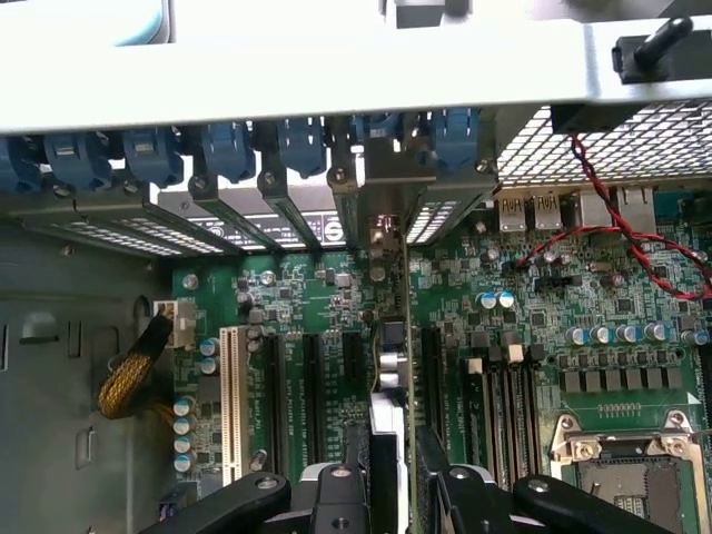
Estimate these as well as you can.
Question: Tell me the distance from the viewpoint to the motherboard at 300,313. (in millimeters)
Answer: 232 millimeters.

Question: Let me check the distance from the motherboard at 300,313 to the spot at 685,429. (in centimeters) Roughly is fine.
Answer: It's about 21 centimeters.

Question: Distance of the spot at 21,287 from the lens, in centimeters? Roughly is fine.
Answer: About 14 centimeters from the camera.

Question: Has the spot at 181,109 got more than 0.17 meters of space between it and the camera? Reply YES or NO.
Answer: NO

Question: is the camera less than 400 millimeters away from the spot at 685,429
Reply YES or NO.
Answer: YES

